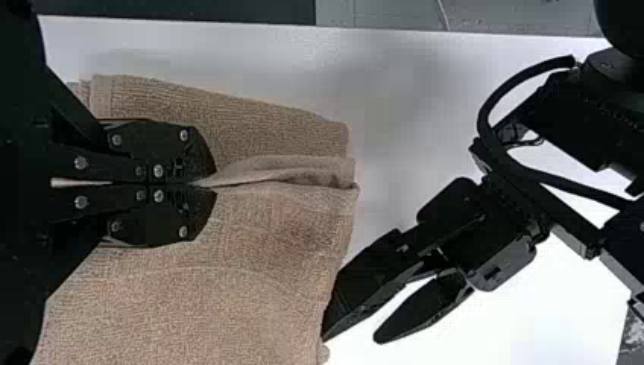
Q1. camera to the spot at (x=102, y=23) distance pls
Measure in mm.
A1. ~198 mm

Q2. Tell me the distance from the camera to the spot at (x=324, y=28). Measure in mm.
A2. ~251 mm

Q3. Looking at this photo, what's the depth of the spot at (x=441, y=165)? Measure in mm.
A3. ~322 mm

Q4. Which is at less depth: the spot at (x=84, y=50) or the spot at (x=621, y=315)?
A4. The spot at (x=84, y=50)

Q5. Say the depth of the spot at (x=432, y=143). Measure in mm.
A5. ~312 mm

Q6. Estimate how far from the lens the spot at (x=299, y=35) is. Measure in mm.
A6. ~245 mm

